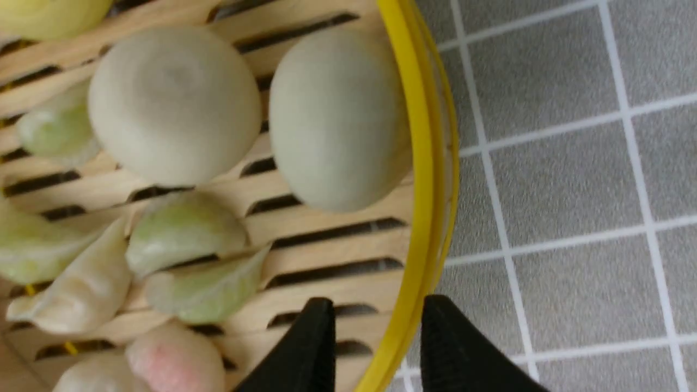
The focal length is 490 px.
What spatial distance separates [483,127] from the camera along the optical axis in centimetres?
18.3

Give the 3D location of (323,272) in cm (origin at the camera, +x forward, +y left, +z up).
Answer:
(19.9, 1.4, -2.7)

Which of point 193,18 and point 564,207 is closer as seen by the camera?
point 564,207

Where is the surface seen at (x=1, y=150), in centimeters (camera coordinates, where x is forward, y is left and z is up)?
(22.6, 16.3, 2.5)

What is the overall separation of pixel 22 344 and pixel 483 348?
9.30 inches

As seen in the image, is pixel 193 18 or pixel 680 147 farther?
pixel 193 18

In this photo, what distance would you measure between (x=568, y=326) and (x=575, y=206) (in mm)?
44

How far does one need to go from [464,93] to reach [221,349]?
0.143 metres

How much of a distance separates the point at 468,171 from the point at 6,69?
0.695ft

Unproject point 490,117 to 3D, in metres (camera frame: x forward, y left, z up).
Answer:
(0.182, -0.048, 0.032)

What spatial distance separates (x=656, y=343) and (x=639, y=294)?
1.8cm

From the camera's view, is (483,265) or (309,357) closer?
(309,357)

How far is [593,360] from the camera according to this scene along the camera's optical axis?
7.02 inches

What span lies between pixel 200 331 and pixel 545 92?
16.6cm

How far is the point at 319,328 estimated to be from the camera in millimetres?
98

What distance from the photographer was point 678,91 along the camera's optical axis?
6.52 inches

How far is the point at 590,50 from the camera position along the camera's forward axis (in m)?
0.171

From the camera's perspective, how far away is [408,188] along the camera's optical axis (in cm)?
17.9

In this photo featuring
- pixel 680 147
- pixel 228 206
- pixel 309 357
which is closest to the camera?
pixel 309 357

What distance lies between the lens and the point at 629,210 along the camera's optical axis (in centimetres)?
17.2

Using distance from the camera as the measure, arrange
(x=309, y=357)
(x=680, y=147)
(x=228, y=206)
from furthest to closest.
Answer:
1. (x=228, y=206)
2. (x=680, y=147)
3. (x=309, y=357)

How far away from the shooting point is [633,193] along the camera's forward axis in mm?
171

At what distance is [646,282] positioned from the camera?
6.78 inches
